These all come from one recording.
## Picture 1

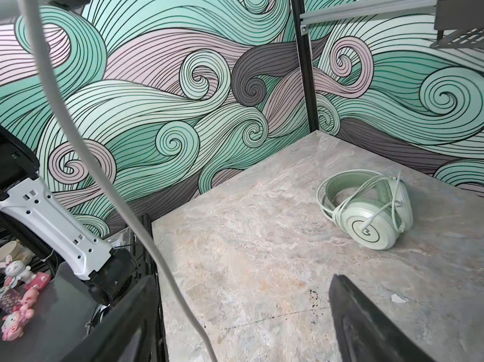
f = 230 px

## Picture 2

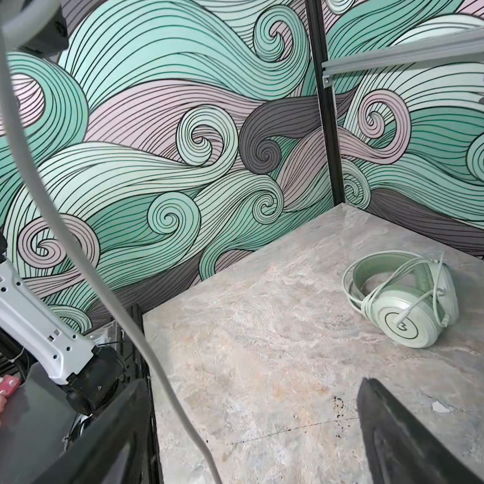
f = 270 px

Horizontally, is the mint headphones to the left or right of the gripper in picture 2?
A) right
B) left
A
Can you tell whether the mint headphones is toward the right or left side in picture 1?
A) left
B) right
B
